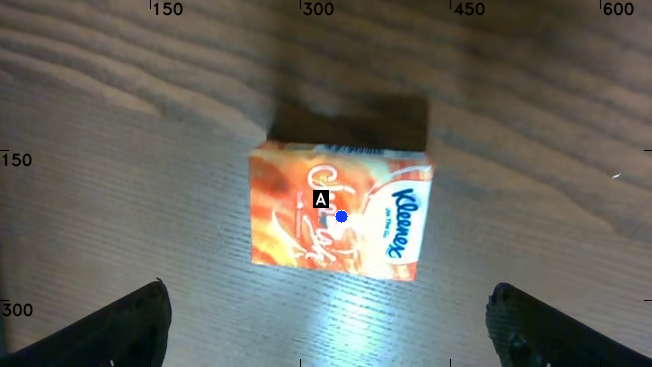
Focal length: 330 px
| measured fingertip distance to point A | 4.6cm |
